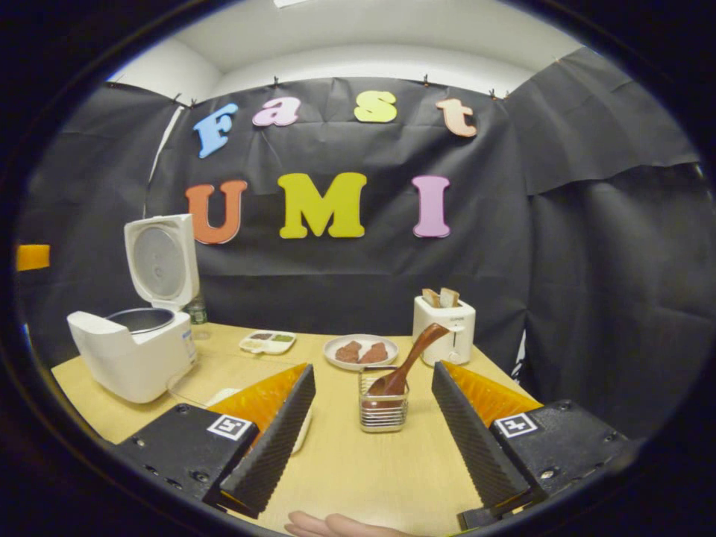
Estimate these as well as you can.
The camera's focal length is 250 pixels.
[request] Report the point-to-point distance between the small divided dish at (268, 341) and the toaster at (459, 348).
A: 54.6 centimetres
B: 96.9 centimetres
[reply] A
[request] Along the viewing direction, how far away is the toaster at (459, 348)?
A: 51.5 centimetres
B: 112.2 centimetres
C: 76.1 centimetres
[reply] A
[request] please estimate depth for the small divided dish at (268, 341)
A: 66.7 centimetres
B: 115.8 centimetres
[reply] A
